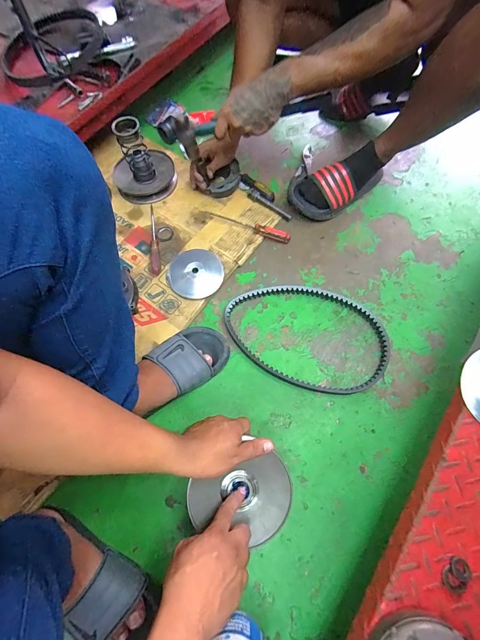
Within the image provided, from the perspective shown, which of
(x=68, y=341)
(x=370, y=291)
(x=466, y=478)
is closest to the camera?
(x=68, y=341)

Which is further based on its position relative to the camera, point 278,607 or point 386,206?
point 386,206

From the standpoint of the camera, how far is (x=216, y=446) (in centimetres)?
41.4

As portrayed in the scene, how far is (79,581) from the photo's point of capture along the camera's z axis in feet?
1.407

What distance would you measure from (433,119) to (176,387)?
2.053 feet

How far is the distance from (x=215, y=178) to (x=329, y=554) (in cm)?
79.8

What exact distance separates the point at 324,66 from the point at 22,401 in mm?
616

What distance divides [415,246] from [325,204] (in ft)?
0.756

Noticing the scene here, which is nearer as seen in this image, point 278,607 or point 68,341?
point 68,341

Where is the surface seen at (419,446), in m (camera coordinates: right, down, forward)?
(0.326, 0.229, 0.553)

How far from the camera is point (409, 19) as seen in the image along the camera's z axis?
1.406ft

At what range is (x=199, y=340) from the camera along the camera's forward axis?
0.612 m

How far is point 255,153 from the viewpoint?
2.642 ft

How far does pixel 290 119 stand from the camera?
82.6 centimetres

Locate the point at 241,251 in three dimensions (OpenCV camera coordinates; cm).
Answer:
(0.4, -15.6, 69.5)

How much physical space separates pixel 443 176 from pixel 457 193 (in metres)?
0.054

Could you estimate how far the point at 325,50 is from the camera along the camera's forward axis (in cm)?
47.9

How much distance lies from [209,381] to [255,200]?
446mm

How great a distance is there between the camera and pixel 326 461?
548 mm

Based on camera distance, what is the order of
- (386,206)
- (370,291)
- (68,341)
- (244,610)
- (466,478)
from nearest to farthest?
(68,341), (466,478), (244,610), (370,291), (386,206)

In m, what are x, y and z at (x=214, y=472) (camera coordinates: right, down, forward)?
(-0.034, 0.204, 0.408)

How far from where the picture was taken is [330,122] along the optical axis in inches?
33.22

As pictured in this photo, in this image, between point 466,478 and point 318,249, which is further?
point 318,249
